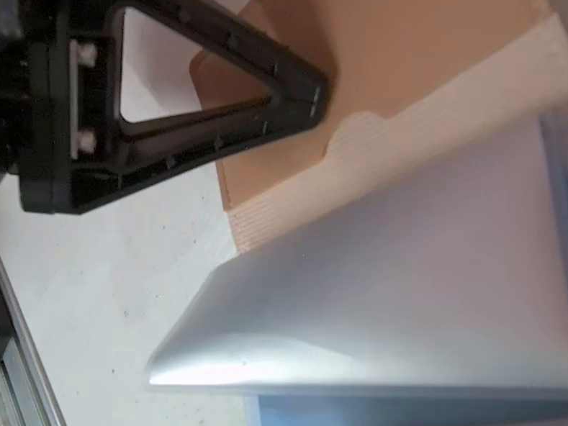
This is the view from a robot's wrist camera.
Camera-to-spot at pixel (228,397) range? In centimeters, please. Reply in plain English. The spot at pixel (228,397) sits about 17.4 cm away.
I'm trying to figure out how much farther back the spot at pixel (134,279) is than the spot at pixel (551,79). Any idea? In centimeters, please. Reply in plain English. That's about 9.2 cm.
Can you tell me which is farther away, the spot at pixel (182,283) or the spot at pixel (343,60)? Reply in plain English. The spot at pixel (182,283), I'd say.
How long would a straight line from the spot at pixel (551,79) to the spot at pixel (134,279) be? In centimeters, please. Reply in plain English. I'd say 16.4 cm.
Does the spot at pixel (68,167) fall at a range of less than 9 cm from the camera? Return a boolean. False
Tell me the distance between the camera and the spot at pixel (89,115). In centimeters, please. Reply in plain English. I'd estimate 12.3 cm.
